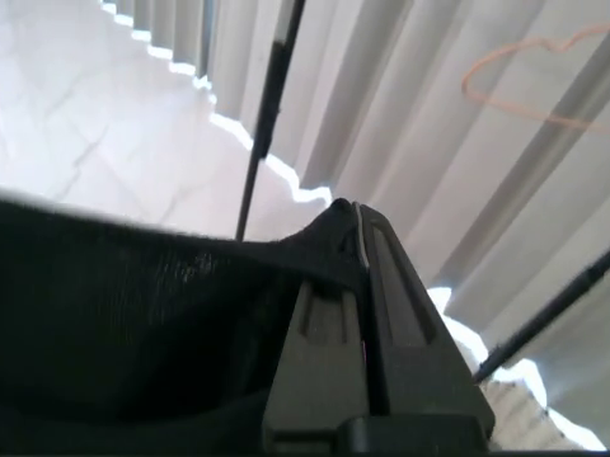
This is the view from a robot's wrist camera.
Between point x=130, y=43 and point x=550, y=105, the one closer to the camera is point x=550, y=105.
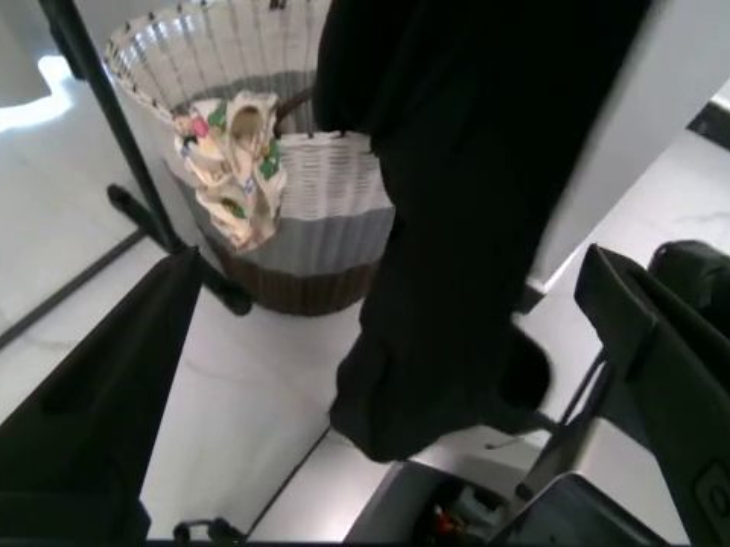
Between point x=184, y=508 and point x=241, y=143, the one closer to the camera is point x=241, y=143.
